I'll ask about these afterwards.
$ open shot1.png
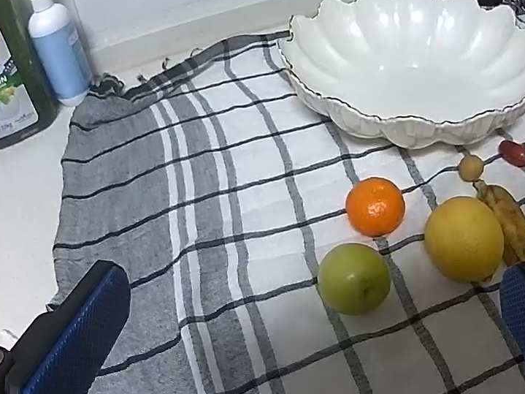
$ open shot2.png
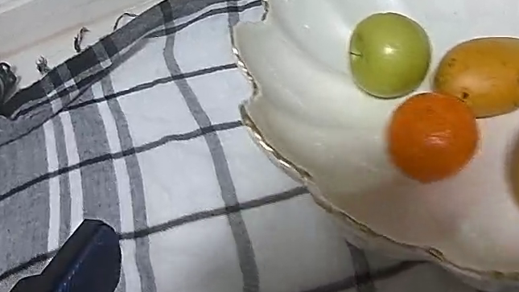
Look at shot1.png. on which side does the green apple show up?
right
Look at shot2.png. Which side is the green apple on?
right
